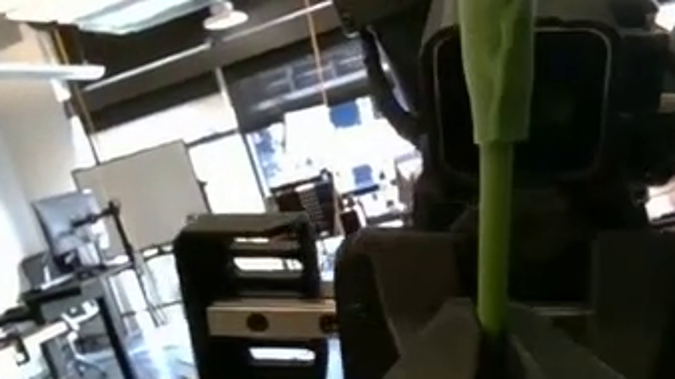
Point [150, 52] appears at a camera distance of 5.1 m.
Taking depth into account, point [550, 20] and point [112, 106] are 5.5 m apart.
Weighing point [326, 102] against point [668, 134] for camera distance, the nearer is point [668, 134].
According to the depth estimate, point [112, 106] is 5.3 m from the camera.
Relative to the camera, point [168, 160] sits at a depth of 4.5 m.
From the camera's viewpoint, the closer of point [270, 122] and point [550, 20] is point [550, 20].
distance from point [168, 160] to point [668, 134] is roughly 4.5 m
